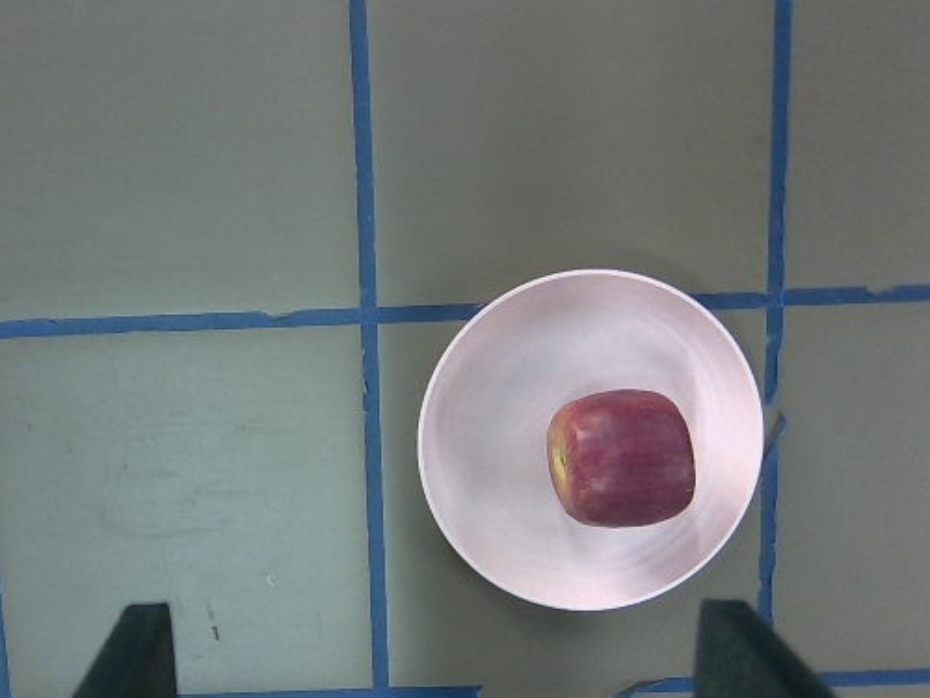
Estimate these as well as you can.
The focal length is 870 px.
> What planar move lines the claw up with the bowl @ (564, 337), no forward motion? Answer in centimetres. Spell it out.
Right: nine centimetres, up: one centimetre.
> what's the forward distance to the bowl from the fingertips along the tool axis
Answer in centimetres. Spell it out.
Thirty-six centimetres.
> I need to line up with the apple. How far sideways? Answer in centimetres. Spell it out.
Right: eleven centimetres.
